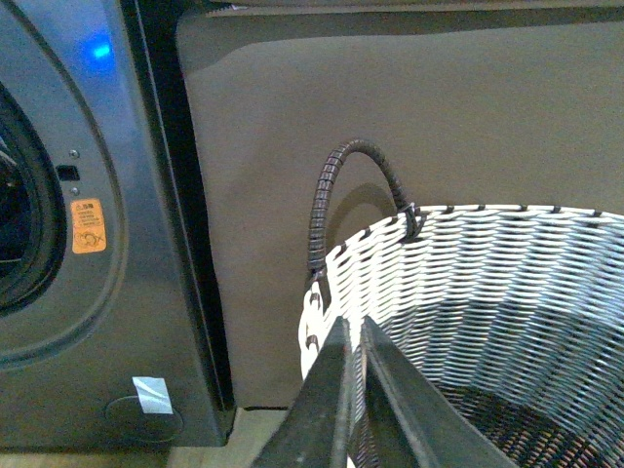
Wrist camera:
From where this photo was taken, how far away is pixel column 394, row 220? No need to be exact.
35 cm.
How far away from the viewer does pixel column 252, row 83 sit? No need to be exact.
34 cm.
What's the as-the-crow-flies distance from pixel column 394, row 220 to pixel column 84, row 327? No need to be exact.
38 cm.
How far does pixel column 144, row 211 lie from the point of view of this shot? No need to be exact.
38 cm.
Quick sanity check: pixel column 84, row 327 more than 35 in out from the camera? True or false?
False.
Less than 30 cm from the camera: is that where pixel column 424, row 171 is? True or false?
False.
